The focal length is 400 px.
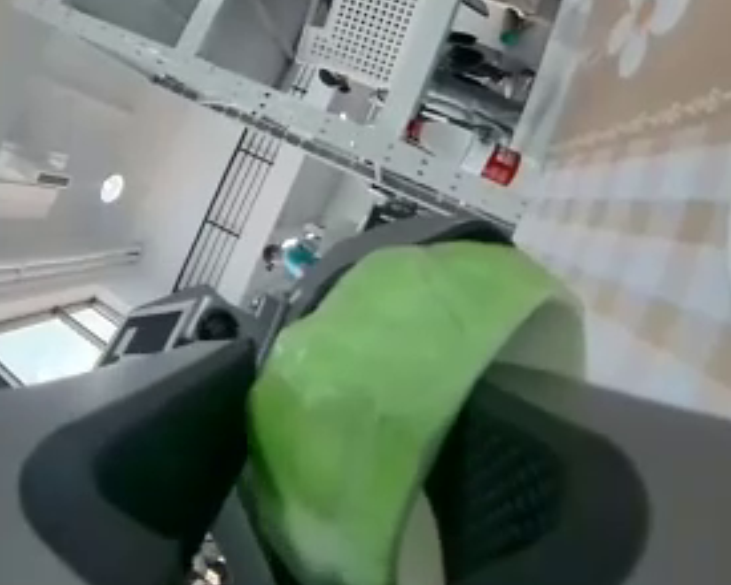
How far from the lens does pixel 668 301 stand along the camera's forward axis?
247 millimetres

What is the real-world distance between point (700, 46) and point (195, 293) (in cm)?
41.7

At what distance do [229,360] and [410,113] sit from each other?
0.619 metres

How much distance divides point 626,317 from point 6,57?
209.2 cm

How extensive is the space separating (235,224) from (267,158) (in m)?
1.300

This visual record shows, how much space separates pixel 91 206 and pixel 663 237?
22.822 feet

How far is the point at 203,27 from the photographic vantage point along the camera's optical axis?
59.6cm

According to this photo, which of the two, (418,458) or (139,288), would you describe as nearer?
(418,458)

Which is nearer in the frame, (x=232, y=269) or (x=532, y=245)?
(x=532, y=245)

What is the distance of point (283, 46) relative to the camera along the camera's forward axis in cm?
102.4

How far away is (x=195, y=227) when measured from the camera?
661.5cm

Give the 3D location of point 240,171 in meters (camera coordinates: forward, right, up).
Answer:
(6.500, -2.172, 2.004)

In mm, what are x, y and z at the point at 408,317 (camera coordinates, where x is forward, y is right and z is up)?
(85, 9, -5)

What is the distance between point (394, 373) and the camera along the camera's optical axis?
79mm

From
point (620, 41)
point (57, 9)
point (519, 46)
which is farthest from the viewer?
point (519, 46)

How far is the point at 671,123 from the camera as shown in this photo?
0.907 ft

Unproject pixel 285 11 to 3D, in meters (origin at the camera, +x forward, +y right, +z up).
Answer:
(0.912, -0.222, 0.768)

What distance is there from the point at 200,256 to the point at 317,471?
7.384 metres

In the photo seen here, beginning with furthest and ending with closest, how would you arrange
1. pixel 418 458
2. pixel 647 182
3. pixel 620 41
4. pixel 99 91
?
pixel 99 91 > pixel 620 41 > pixel 647 182 > pixel 418 458

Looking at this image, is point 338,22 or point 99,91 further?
point 99,91

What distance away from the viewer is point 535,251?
1.655 feet

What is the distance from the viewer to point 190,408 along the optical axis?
79mm

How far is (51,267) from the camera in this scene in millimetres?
4897
